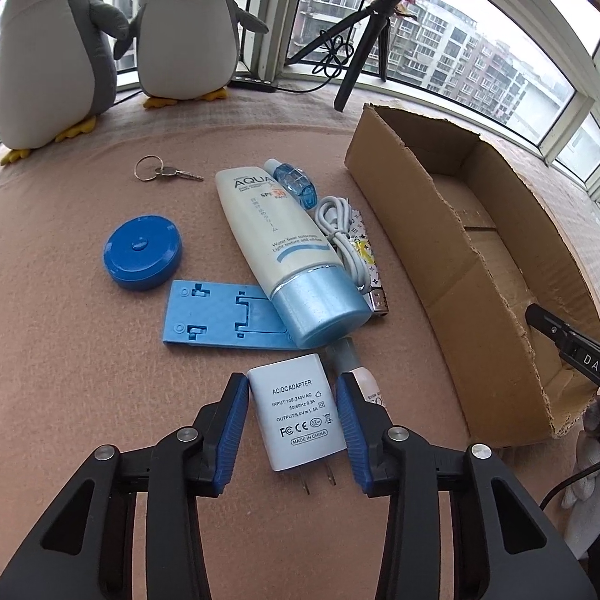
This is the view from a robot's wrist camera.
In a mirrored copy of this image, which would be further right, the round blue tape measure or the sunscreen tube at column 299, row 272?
the round blue tape measure
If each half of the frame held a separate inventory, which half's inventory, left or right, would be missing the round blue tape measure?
right
